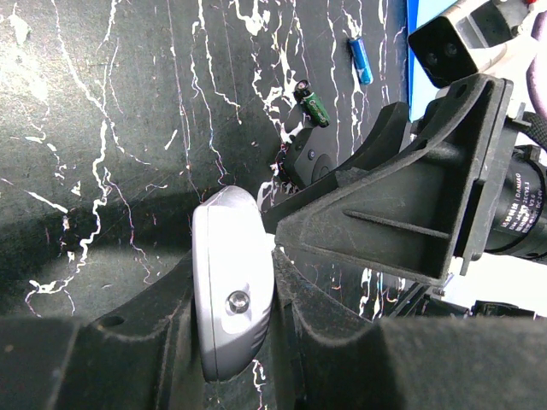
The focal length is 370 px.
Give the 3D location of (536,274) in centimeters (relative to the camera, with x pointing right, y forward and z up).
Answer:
(47.1, 69.4, -12.5)

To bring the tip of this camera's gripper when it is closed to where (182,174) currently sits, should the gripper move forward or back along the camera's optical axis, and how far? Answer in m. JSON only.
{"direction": "forward", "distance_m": 0.048}

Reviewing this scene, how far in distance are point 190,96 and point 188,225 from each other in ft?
0.228

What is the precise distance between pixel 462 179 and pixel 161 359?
0.536 ft

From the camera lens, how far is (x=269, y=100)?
244 mm

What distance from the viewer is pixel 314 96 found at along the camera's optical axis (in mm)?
270

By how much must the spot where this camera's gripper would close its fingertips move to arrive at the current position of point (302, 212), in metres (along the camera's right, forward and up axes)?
(0.028, 0.034, 0.016)

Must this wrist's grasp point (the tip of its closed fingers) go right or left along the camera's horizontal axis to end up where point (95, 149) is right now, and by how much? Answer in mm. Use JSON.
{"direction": "left", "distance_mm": 64}

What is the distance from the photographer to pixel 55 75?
0.461 feet

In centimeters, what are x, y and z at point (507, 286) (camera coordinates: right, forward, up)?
(44.0, 72.5, -15.4)

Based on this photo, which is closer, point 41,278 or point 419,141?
point 41,278

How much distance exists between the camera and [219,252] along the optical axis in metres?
0.085

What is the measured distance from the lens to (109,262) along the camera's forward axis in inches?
6.66

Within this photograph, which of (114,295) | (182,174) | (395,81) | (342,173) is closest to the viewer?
(114,295)

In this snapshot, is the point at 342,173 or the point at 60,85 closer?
the point at 60,85

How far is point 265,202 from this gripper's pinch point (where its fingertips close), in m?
0.108

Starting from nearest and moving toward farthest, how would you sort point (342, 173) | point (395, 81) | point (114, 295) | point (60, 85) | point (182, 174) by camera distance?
1. point (60, 85)
2. point (114, 295)
3. point (182, 174)
4. point (342, 173)
5. point (395, 81)

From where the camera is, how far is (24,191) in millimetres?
137

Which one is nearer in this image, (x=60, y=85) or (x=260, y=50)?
(x=60, y=85)

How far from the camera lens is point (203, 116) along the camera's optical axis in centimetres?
20.3

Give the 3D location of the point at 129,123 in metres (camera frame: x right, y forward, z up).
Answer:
(-0.068, 0.168, 0.038)

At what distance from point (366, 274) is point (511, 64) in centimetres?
24.7

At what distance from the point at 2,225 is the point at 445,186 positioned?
0.196 metres

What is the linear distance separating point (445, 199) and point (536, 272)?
65.0 centimetres

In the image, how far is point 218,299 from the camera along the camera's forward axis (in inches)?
3.28

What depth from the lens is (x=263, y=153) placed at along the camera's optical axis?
0.247 metres

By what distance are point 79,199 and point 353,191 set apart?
0.127 meters
